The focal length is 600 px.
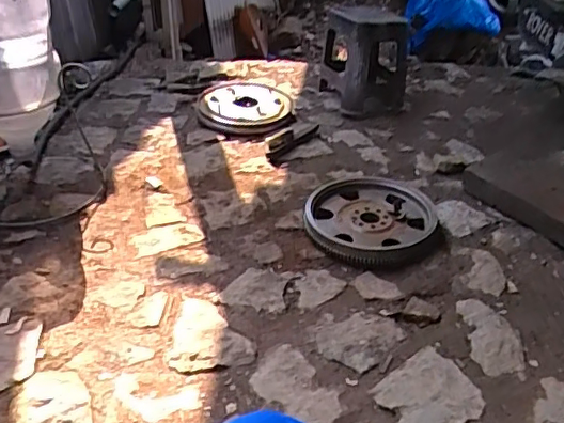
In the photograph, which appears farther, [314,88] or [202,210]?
[314,88]

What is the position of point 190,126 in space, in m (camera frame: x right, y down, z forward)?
(-0.282, -0.262, 1.856)

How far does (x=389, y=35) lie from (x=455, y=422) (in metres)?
1.232

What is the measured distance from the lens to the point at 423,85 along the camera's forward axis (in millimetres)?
2107

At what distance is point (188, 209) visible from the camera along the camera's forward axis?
151.2 cm

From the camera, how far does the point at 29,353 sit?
1101 mm

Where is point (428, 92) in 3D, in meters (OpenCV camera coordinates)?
(0.510, -0.414, 2.089)

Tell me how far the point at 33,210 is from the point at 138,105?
61.1 centimetres

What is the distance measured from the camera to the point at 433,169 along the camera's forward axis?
1.656m

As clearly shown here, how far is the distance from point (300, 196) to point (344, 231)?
21.6 centimetres

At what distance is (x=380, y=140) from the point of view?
5.927ft

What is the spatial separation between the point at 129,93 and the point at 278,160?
2.129ft

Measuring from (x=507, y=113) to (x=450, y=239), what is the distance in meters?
0.670

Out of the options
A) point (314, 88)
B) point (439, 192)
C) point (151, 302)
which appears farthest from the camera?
point (314, 88)

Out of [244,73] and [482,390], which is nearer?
[482,390]

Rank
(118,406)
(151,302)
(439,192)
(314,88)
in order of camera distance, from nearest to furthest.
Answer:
(118,406) < (151,302) < (439,192) < (314,88)

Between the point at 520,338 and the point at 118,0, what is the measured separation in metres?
1.905

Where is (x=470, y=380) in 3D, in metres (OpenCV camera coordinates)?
(0.341, 0.306, 1.087)

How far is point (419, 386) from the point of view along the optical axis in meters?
1.060

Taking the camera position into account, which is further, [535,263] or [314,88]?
[314,88]

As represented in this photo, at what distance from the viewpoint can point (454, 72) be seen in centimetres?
219.5

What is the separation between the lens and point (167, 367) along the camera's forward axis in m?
1.104

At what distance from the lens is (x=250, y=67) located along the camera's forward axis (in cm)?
227.1
